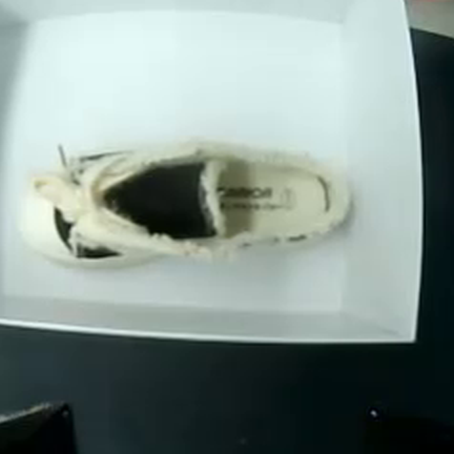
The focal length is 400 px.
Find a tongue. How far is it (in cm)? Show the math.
Location: (170, 203)
Edges: (105, 200), (216, 200)
Apparent size = 216 - 105 = 111 px
Real size: about 7.6 cm
Depth = focal length * real size / apparent size = 400 * 7.6 / 111 = 27.4 cm
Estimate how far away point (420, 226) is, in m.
0.20
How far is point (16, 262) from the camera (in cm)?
34.1
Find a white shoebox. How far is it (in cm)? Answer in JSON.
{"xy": [153, 27], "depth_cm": 33.8}
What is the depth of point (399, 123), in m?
0.23
